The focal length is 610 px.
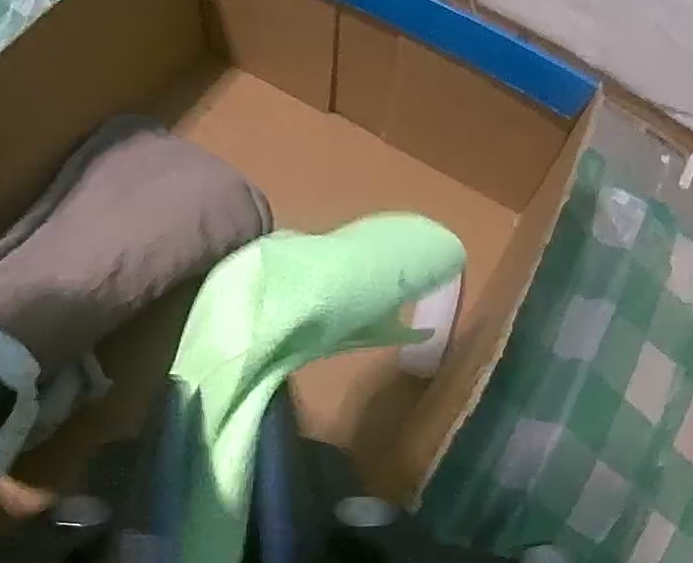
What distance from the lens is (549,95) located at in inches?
9.53

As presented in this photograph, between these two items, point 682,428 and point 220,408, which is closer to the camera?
point 220,408

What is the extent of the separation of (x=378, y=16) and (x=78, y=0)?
0.457 feet

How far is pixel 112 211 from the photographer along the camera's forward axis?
264 mm

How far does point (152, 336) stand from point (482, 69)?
0.198 metres

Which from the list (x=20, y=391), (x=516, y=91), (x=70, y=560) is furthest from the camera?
(x=516, y=91)

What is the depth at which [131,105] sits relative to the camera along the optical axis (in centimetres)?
31.7

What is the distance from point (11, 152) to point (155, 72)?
104 mm

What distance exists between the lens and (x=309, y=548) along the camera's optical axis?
0.076 metres

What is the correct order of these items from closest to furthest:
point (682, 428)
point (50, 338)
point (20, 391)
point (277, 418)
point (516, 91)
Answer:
point (277, 418) → point (20, 391) → point (50, 338) → point (516, 91) → point (682, 428)

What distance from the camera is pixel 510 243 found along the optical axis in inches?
12.19

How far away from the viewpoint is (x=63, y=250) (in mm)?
240

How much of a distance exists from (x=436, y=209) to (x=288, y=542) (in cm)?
26.5

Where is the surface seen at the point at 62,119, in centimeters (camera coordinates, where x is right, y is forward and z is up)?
(-14.0, 27.2, 8.1)

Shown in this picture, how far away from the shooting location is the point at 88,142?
0.293 metres

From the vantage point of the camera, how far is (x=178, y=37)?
0.320 metres

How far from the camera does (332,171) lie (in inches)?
12.96

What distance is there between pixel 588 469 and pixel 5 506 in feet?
0.910

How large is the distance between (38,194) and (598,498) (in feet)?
1.060

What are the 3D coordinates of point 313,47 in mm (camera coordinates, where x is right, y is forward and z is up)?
(-14, 302, 122)

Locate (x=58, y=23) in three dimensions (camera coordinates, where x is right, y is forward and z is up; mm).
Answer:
(-126, 234, 117)

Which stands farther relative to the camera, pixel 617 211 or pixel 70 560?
pixel 617 211

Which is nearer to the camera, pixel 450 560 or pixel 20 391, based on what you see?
pixel 450 560
